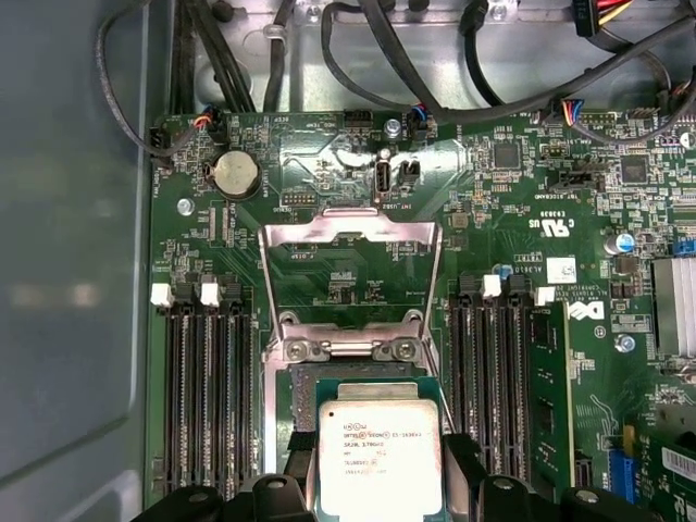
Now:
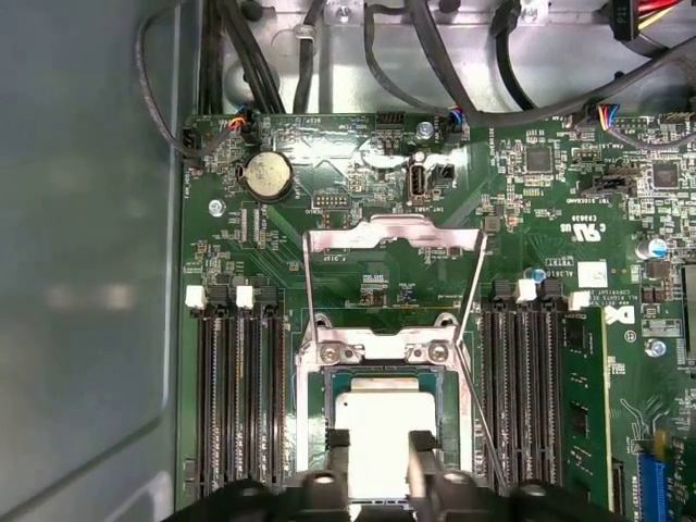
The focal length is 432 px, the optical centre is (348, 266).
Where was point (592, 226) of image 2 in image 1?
[560, 222]
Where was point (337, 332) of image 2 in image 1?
[303, 328]
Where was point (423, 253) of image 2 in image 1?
[391, 251]
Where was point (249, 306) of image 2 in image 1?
[215, 303]
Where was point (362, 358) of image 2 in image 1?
[329, 355]
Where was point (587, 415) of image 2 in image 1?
[552, 411]
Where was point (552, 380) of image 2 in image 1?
[521, 376]
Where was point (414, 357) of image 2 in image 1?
[382, 354]
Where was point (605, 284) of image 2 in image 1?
[574, 279]
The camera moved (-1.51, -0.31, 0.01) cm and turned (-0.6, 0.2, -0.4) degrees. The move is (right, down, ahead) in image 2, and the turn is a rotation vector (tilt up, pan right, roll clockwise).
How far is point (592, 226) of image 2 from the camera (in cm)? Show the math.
Same point in image 1: (560, 222)
Lens distortion: small
Corrected for the turn = (560, 222) rotated by (0.6, -0.2, 0.4) degrees = (559, 219)
Parallax in x = 559 − 592 = -33 px
Pixels from centre = 559 − 348 = 211 px
Depth = (focal length × move right − pixels from centre × move ahead) / parallax = (432 × (-1.51) − 211 × 0.01) / (-33) = (-652.32 − 2.11) / (-33) = -654.43 / (-33) = 19.8 cm
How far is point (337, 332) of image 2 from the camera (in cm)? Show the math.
Same point in image 1: (303, 328)
Lens distortion: small
Corrected for the turn = (303, 328) rotated by (0.6, -0.2, 0.4) degrees = (301, 323)
Parallax in x = 301 − 337 = -36 px
Pixels from centre = 301 − 348 = -47 px
Depth = (focal length × move right − pixels from centre × move ahead) / parallax = (432 × (-1.51) − (-47) × 0.01) / (-36) = (-652.32 − (-0.47)) / (-36) = -651.85 / (-36) = 18.1 cm
